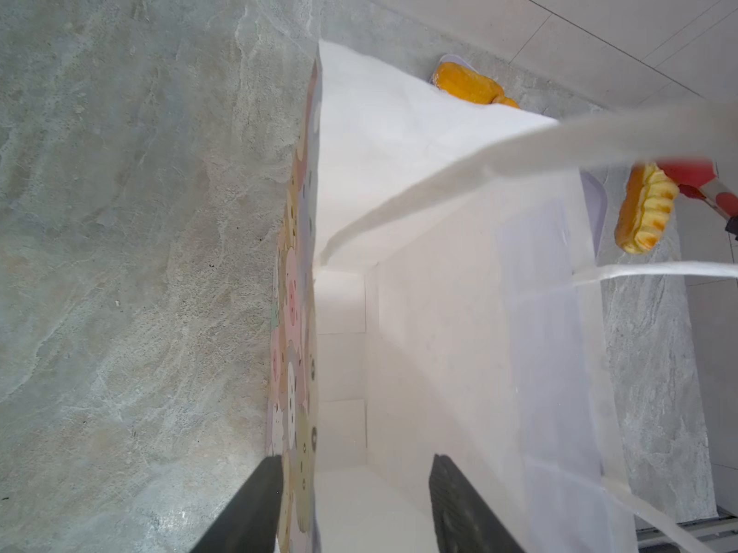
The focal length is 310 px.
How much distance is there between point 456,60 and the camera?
522 millimetres

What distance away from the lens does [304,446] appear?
9.1 cm

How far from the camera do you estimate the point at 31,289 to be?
26.3 centimetres

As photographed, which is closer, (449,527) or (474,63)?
(449,527)

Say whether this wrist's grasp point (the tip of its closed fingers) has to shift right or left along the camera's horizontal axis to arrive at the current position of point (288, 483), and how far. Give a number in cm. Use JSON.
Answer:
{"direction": "left", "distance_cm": 2.9}

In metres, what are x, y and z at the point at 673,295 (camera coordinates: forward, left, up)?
(0.646, -0.617, -0.037)

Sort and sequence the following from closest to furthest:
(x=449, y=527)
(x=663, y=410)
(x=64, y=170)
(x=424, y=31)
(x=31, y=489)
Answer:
(x=449, y=527) < (x=31, y=489) < (x=64, y=170) < (x=424, y=31) < (x=663, y=410)

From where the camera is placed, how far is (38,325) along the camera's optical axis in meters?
0.260

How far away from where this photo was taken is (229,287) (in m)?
0.325

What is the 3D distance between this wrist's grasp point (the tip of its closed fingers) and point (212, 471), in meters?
0.273

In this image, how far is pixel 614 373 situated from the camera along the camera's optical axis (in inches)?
20.96

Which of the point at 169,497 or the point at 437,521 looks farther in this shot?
the point at 169,497

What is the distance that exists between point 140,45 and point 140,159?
12.5 centimetres

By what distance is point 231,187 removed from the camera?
347 mm

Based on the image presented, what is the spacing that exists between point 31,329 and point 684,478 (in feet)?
3.121

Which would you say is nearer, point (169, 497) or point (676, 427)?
point (169, 497)

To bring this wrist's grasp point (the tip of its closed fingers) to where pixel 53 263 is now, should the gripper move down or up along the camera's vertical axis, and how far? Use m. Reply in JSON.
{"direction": "up", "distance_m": 0.066}

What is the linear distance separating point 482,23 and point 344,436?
2.129 ft

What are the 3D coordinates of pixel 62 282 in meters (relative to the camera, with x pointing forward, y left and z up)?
(0.272, 0.279, -0.005)

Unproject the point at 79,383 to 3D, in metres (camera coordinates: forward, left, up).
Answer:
(0.262, 0.257, -0.089)

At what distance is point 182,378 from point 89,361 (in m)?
0.078

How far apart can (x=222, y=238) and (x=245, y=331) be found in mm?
97

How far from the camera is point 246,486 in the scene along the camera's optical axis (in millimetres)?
75

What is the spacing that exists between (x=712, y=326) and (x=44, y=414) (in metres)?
1.082

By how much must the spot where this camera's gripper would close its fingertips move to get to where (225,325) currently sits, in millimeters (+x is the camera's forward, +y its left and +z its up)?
(225, 146, 7)

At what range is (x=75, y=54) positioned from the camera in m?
0.314

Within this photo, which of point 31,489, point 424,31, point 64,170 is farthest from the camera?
point 424,31
